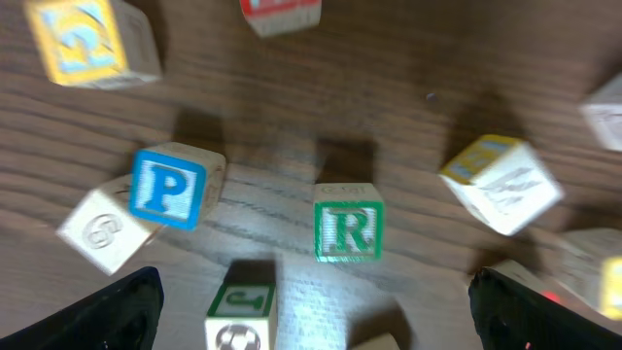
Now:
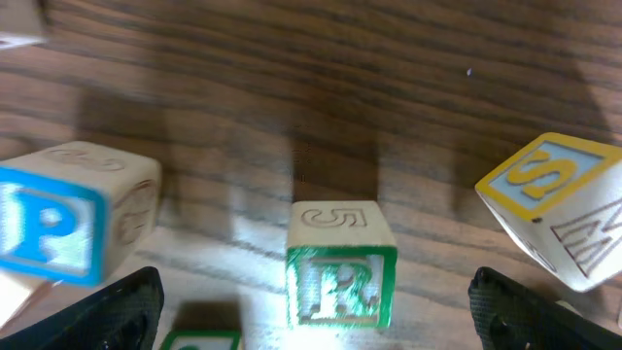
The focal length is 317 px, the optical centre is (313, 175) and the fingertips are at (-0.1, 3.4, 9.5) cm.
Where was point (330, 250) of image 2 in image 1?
[341, 204]
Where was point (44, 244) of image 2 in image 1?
[164, 200]
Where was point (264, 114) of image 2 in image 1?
[297, 123]
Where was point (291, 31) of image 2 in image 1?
[315, 71]
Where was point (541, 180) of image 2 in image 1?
[478, 163]
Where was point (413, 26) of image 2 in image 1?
[393, 69]
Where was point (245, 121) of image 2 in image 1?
[284, 128]
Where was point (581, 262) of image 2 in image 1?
[501, 210]
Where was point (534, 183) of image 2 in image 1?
[474, 165]
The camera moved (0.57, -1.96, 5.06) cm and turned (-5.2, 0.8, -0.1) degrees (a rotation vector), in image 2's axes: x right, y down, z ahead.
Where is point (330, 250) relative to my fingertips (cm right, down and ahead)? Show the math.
Match in image 1: (341, 204)
Lens distortion: small
With the camera's turn undone = (341, 204) rotated by (5.2, -0.8, 0.1) degrees = (336, 175)
Disparity in y = 175 - 250 = -75 px
Pixels from centre = 175 - 175 = 0 px
Depth = (focal length * move down - pixels from centre * move ahead) / disparity = (317 * (-1.96) - 0 * 5.06) / (-75) = (-621.32 - 0) / (-75) = -621.32 / (-75) = 8.3 cm
Right of the camera = (x - centre x) * depth / focal length = (330 - 313) * 8.3 / 317 = 0.4 cm
Down from the camera = (y - centre y) * depth / focal length = (250 - 175) * 8.3 / 317 = 2.0 cm
Offset = (right, down, depth) - fingertips = (0.4, 2.0, 8.3) - (-0.1, 3.4, 9.5) = (0.5, -1.4, -1.2) cm
Between the fingers? no
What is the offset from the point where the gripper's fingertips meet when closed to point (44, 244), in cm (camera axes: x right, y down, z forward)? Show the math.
Match in image 1: (164, 200)
Lens distortion: small
With the camera's turn undone = (164, 200) rotated by (5.2, -0.8, 0.1) degrees = (159, 171)
Disparity in x = 159 - 44 = 115 px
Pixels from centre = 159 - 313 = -154 px
Depth = (focal length * move right - pixels from centre * move ahead) / disparity = (317 * 0.57 - (-154) * 5.06) / 115 = (180.69 - (-779.24)) / 115 = 959.93 / 115 = 8.3 cm
Right of the camera = (x - centre x) * depth / focal length = (44 - 313) * 8.3 / 317 = -7.0 cm
Down from the camera = (y - centre y) * depth / focal length = (244 - 175) * 8.3 / 317 = 1.8 cm
Offset = (right, down, depth) - fingertips = (-7.0, 1.8, 8.3) - (-0.1, 3.4, 9.5) = (-6.9, -1.6, -1.2) cm
Between the fingers? no
